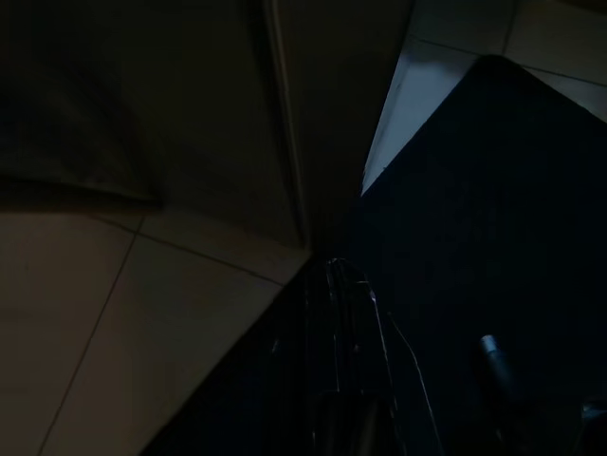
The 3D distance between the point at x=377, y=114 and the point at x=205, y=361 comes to 0.62 metres.
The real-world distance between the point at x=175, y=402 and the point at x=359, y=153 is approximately 0.63 metres.
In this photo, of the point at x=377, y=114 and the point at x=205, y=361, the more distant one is the point at x=205, y=361.
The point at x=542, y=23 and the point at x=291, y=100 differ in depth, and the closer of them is the point at x=291, y=100.
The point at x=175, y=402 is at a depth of 0.68 metres.
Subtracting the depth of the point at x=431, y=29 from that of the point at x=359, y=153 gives -0.56 metres.
